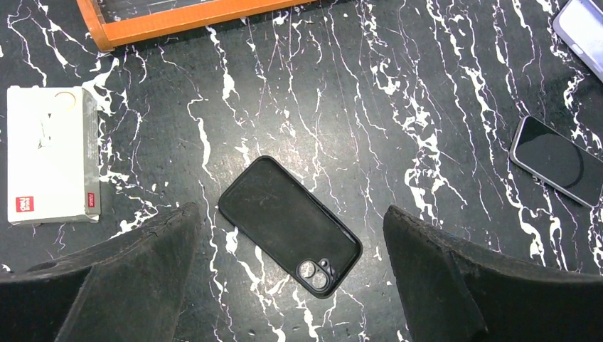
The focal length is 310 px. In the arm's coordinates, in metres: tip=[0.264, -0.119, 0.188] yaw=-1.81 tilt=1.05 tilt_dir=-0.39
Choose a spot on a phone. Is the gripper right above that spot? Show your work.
Phone: pixel (267, 203)
Spot straight below the gripper: (252, 215)
Gap right in the picture ≈ 0.014 m
Gap up in the picture ≈ 0.013 m
Picture right, in the arm's axes = (cos(yaw), sin(yaw)) = (cos(-1.81), sin(-1.81)) = (-0.237, -0.972)
Picture up, in the arm's axes = (-sin(yaw), cos(yaw)) = (0.972, -0.237)
Move = gap right × picture right + gap up × picture up = 0.014 × (-0.237, -0.972) + 0.013 × (0.972, -0.237) = (0.009, -0.017) m
Goal = tip + move = (0.264, -0.119) + (0.009, -0.017) = (0.273, -0.136) m
Distance to move = √(0.009² + (-0.017)²) = 0.019 m
Lined up (within 0.02 m)? 0.019 < 0.02, so yes
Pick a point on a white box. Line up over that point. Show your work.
White box: pixel (51, 113)
Spot straight below the gripper: (252, 215)
Gap right in the picture ≈ -0.172 m
Gap up in the picture ≈ 0.082 m
Picture right, in the arm's axes = (cos(yaw), sin(yaw)) = (cos(-1.81), sin(-1.81)) = (-0.237, -0.972)
Picture up, in the arm's axes = (-sin(yaw), cos(yaw)) = (0.972, -0.237)
Move = gap right × picture right + gap up × picture up = -0.172 × (-0.237, -0.972) + 0.082 × (0.972, -0.237) = (0.120, 0.148) m
Goal = tip + move = (0.264, -0.119) + (0.120, 0.148) = (0.384, 0.029) m
Distance to move = √(0.120² + 0.148²) = 0.191 m
Lined up before the move (within 0.02 m)? 0.191 ≥ 0.02, so no
